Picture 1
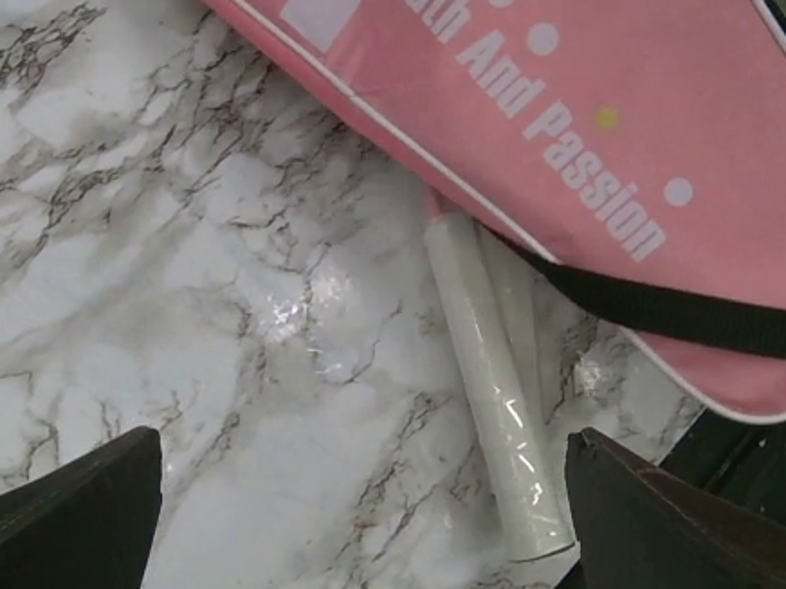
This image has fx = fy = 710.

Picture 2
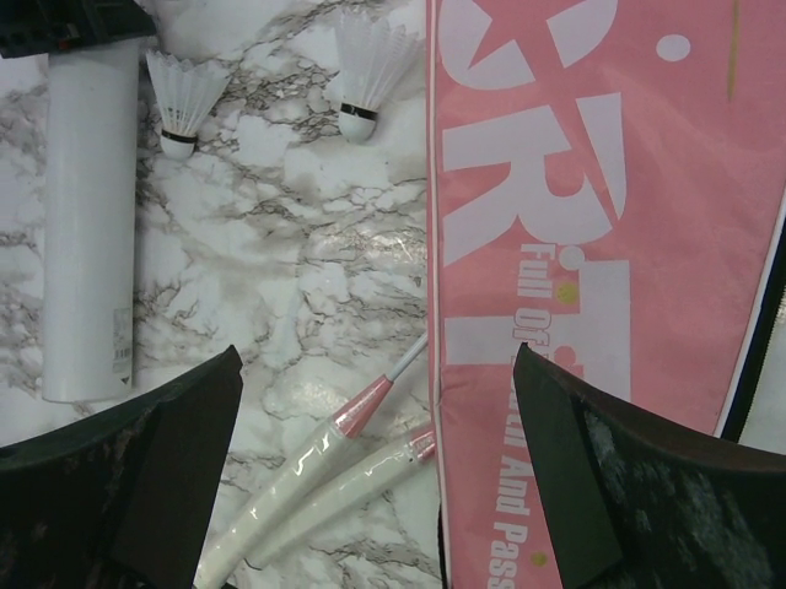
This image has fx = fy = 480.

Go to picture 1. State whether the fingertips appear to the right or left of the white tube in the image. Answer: Left.
